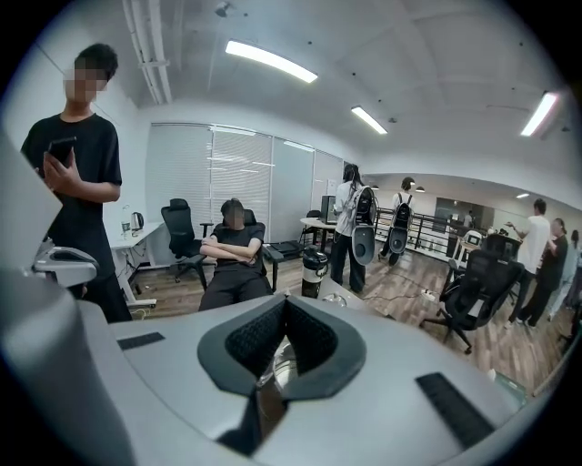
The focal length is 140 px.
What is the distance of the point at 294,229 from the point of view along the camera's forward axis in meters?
3.201

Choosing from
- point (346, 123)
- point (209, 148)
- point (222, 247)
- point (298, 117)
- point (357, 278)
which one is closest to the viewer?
point (222, 247)

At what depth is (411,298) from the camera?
4.762 ft

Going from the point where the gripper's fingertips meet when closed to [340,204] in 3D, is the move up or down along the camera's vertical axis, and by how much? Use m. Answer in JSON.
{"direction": "up", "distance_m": 0.377}

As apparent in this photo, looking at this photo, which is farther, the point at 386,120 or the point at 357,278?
the point at 386,120

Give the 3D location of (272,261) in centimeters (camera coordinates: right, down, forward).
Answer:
(-32.1, 58.5, 250.8)

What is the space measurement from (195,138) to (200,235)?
1.649m

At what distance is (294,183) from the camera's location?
9.669 feet

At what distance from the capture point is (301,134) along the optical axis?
2.766 meters

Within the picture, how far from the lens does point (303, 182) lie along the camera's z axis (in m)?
3.065

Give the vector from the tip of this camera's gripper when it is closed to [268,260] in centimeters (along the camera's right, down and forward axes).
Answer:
(-38.4, 51.8, 241.3)

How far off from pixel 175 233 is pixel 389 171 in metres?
5.067

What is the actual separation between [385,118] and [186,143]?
15.424 feet

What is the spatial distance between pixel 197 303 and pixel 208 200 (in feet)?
5.302

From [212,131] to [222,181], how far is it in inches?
35.81

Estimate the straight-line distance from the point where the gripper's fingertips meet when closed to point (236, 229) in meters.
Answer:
1.235

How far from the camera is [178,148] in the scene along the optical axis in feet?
5.438

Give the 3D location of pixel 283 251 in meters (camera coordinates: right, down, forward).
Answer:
(-0.123, 0.417, 2.648)

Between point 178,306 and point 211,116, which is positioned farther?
point 211,116

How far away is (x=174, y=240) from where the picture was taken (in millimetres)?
1556

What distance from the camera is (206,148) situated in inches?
75.06

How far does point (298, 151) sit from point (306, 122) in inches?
32.08

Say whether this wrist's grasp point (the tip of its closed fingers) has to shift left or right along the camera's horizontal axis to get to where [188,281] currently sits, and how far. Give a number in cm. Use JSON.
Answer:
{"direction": "left", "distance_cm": 143.7}

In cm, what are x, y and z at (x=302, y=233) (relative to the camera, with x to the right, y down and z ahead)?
(29.7, 7.4, 317.8)

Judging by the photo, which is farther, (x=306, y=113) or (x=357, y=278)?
(x=306, y=113)

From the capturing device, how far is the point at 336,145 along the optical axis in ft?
11.048

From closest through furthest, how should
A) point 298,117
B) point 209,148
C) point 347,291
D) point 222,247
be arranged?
point 347,291 → point 222,247 → point 209,148 → point 298,117
